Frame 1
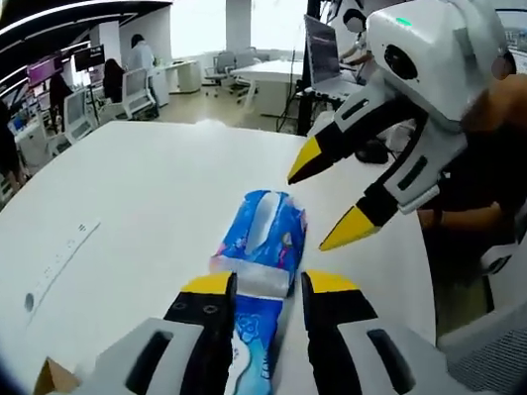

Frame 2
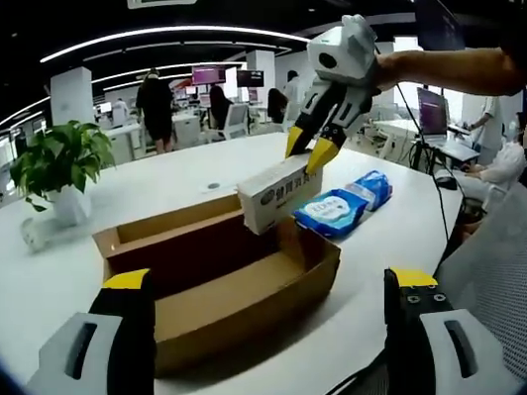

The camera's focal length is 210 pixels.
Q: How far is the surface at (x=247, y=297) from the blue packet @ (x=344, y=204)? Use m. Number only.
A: 0.30
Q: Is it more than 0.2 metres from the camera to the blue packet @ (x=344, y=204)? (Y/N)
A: Y
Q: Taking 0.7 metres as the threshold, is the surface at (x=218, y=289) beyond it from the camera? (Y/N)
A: N
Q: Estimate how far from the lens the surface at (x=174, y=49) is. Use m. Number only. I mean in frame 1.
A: 4.00
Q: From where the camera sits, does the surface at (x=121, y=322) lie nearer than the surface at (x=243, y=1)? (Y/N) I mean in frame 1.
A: Y
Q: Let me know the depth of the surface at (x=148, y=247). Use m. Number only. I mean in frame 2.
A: 0.26
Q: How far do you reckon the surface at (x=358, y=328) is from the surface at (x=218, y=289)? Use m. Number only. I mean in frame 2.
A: 0.22
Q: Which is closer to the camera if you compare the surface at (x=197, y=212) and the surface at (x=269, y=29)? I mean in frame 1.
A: surface at (x=197, y=212)
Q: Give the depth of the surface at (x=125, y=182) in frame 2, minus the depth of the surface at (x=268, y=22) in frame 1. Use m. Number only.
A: -2.62
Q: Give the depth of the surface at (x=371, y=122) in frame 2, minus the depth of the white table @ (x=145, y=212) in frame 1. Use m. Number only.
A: 3.65
